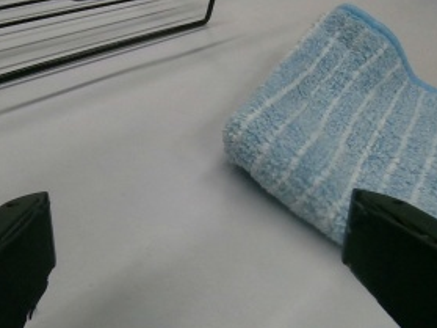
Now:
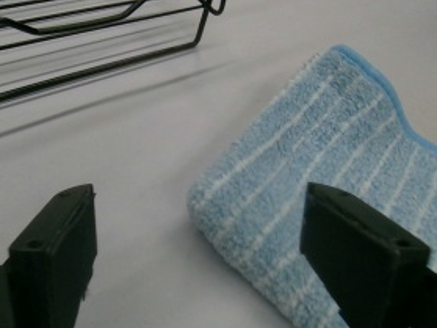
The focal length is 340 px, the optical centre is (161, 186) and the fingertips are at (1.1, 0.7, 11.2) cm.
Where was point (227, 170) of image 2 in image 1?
[258, 106]
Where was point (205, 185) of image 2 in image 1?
[240, 118]
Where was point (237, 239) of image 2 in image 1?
[274, 161]
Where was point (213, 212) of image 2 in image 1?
[250, 140]
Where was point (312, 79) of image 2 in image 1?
[321, 35]
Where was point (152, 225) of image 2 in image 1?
[189, 167]
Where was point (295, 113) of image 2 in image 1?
[309, 64]
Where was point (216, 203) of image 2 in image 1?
[252, 132]
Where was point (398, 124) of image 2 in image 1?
[404, 71]
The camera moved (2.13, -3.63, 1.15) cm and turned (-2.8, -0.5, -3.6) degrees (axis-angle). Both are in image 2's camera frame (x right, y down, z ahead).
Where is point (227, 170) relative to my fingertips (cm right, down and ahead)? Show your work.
In image 1: (258, 106)
Lens distortion: small
Without the rotation = (258, 106) rotated by (2.8, 0.5, 3.6) degrees = (268, 95)
Shift in y = 95 - 170 = -75 px
Pixels from centre = 95 - 186 = -91 px
Depth = (focal length * move down - pixels from centre * move ahead) / shift = (340 * (-3.63) - (-91) * 1.15) / (-75) = (-1234.2 - (-104.65)) / (-75) = -1129.55 / (-75) = 15.1 cm
Right of the camera = (x - centre x) * depth / focal length = (227 - 161) * 15.1 / 340 = 2.9 cm
Down from the camera = (y - centre y) * depth / focal length = (170 - 186) * 15.1 / 340 = -0.7 cm
Offset = (right, down, depth) - fingertips = (2.9, -0.7, 15.1) - (1.1, 0.7, 11.2) = (1.8, -1.4, 3.9) cm
Between the fingers? no
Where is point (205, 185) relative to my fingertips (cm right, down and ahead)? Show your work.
In image 1: (240, 118)
Lens distortion: small
Without the rotation = (240, 118) rotated by (2.8, 0.5, 3.6) degrees = (249, 106)
Shift in y = 106 - 185 = -79 px
Pixels from centre = 106 - 186 = -80 px
Depth = (focal length * move down - pixels from centre * move ahead) / shift = (340 * (-3.63) - (-80) * 1.15) / (-79) = (-1234.2 - (-92)) / (-79) = -1142.2 / (-79) = 14.5 cm
Right of the camera = (x - centre x) * depth / focal length = (205 - 161) * 14.5 / 340 = 1.9 cm
Down from the camera = (y - centre y) * depth / focal length = (185 - 186) * 14.5 / 340 = 0.0 cm
Offset = (right, down, depth) - fingertips = (1.9, 0.0, 14.5) - (1.1, 0.7, 11.2) = (0.8, -0.7, 3.3) cm
Between the fingers? no
